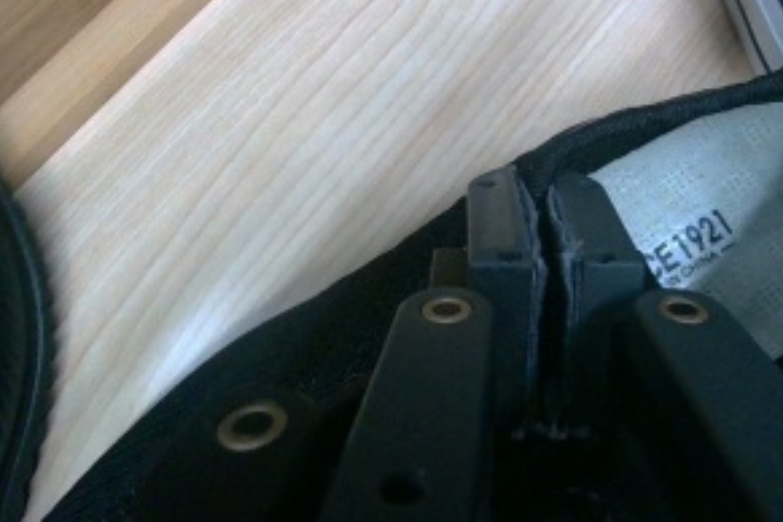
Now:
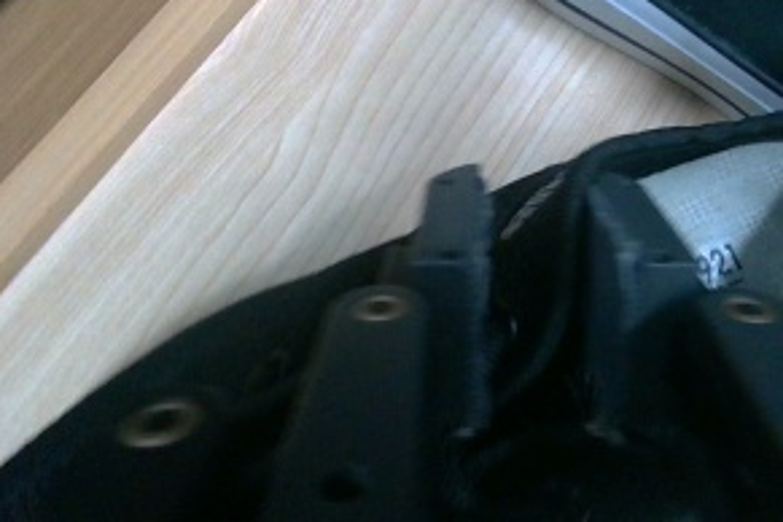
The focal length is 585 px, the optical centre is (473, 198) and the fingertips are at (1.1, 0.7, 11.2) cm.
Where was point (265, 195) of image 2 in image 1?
[369, 21]
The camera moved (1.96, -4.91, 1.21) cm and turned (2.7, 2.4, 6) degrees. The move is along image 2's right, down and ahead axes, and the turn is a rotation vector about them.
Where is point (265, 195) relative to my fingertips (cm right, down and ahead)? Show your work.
Same point in image 1: (369, 21)
Lens distortion: small
With the camera's turn undone = (369, 21) rotated by (-2.7, -2.4, -6) degrees = (329, 62)
Parallax in y = 62 - 195 = -133 px
Pixels from centre = 62 - 198 = -136 px
Depth = (focal length · move down - pixels from centre · move ahead) / parallax = (585 · (-4.91) - (-136) · 1.21) / (-133) = (-2872.35 - (-164.56)) / (-133) = -2707.79 / (-133) = 20.4 cm
Right of the camera = (x - centre x) · depth / focal length = (265 - 473) · 20.4 / 585 = -7.3 cm
Down from the camera = (y - centre y) · depth / focal length = (195 - 198) · 20.4 / 585 = -0.1 cm
Offset = (right, down, depth) - fingertips = (-7.3, -0.1, 20.4) - (1.1, 0.7, 11.2) = (-8.4, -0.8, 9.2) cm
Between the fingers? no
